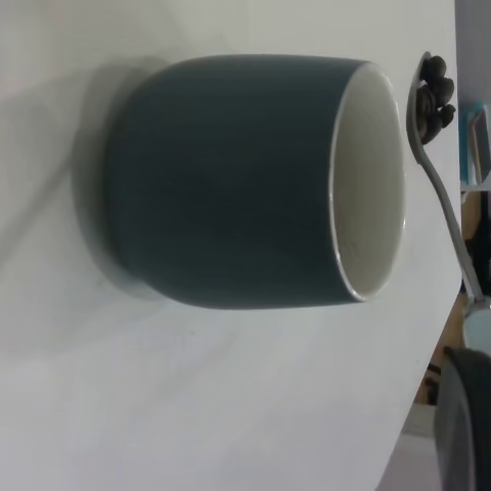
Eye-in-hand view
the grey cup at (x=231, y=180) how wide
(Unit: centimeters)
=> 11.7cm
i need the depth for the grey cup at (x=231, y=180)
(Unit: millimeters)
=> 194mm
